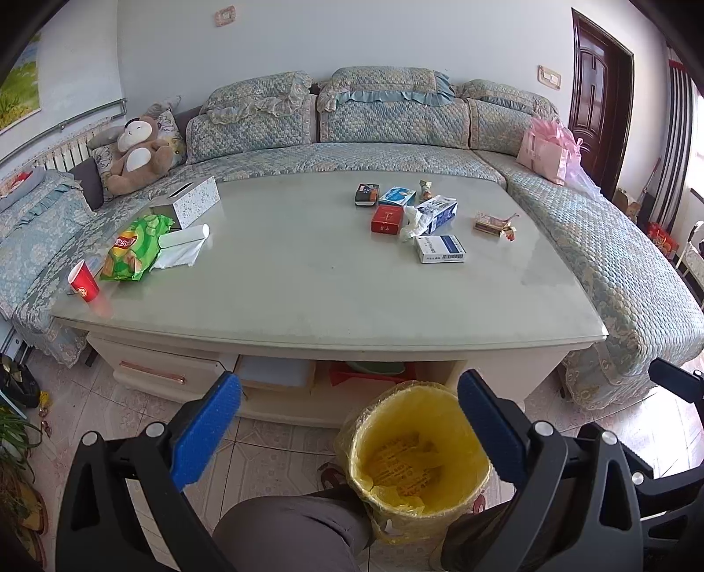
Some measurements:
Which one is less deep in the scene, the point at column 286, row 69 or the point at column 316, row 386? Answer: the point at column 316, row 386
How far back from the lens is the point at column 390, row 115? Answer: around 1.32 metres
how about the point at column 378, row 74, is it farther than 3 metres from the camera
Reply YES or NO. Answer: NO
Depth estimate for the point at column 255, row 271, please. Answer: around 0.47 metres
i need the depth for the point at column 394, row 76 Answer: around 1.26 metres
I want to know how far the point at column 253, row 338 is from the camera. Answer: around 0.36 metres
